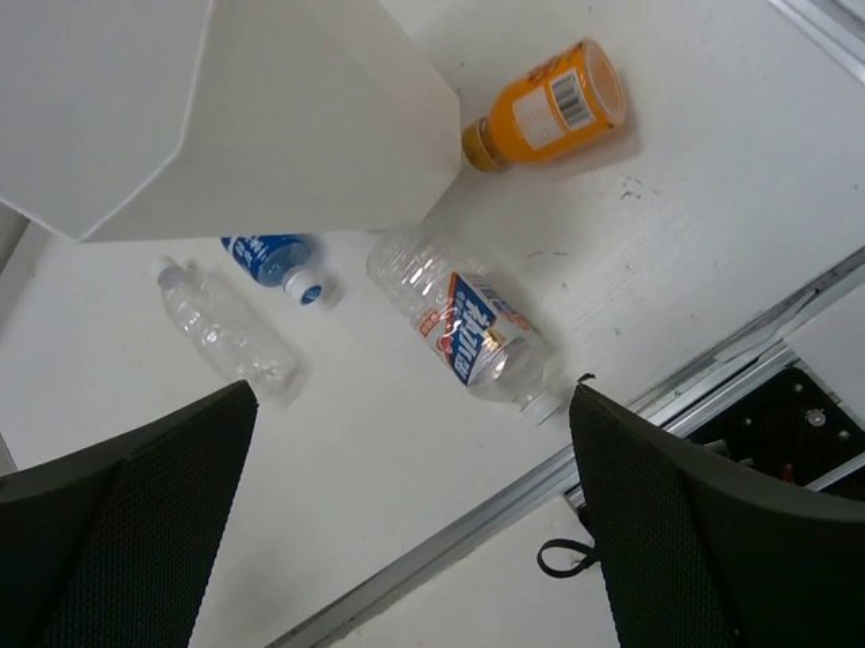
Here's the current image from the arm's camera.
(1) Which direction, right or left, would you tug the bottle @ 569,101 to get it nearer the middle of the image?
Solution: left
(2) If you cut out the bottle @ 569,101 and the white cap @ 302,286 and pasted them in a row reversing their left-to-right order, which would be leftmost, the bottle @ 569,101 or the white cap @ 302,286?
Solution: the bottle
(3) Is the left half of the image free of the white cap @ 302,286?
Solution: no
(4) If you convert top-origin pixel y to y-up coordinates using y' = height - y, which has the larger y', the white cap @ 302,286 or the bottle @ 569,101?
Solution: the bottle
